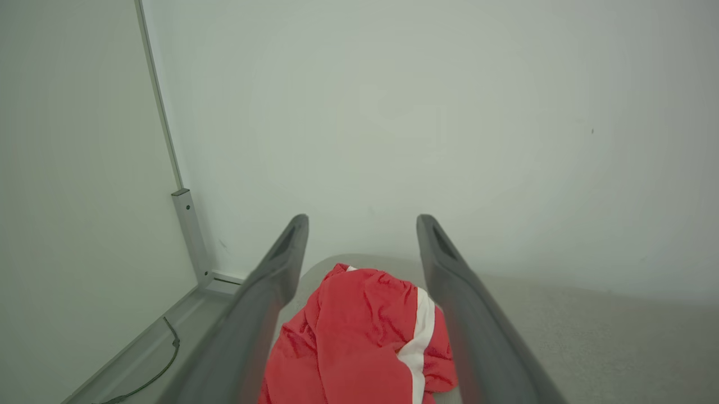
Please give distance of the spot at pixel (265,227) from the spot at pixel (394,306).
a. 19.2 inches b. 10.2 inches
a
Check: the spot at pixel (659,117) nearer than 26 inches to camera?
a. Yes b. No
a
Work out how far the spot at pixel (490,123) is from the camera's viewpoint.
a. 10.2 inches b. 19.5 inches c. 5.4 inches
b
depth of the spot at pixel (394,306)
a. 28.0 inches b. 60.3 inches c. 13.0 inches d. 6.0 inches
c
